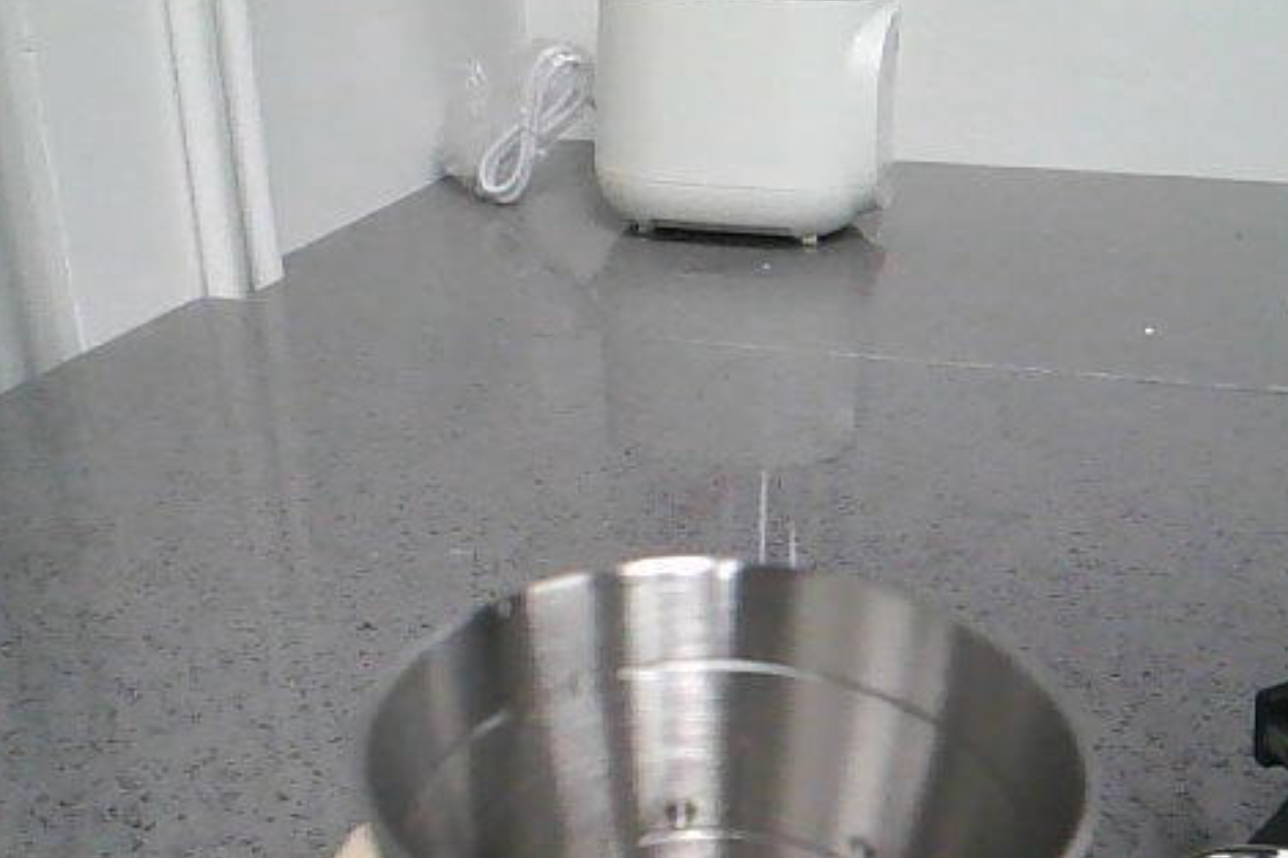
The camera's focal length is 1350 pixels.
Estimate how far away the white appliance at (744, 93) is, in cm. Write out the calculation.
Actual size ≈ 20.8 cm
Endpoints: (596, 93), (892, 93)
Size in the image = 892 − 596 = 296 px
Depth = focal length × actual size / size in the image = 1350 × 20.8 / 296 = 94.9 cm
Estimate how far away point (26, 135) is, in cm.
65.6
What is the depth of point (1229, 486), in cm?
59.7
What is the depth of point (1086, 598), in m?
0.50
